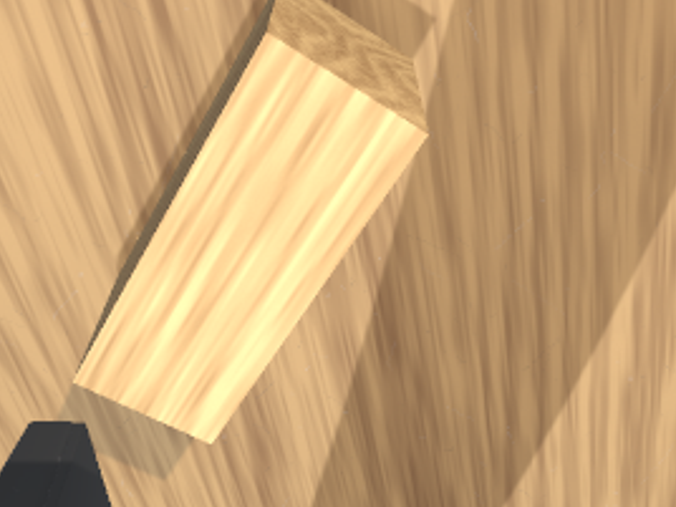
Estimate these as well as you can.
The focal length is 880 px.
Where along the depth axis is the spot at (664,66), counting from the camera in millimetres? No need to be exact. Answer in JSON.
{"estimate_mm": 262}

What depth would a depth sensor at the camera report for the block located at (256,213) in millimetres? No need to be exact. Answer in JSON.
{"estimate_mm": 220}

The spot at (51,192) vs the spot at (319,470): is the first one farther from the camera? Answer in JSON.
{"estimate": false}

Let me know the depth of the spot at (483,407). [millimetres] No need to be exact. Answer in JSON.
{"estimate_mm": 321}

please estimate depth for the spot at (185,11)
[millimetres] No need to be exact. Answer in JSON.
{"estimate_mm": 257}

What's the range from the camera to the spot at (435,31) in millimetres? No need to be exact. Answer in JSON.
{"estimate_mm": 258}

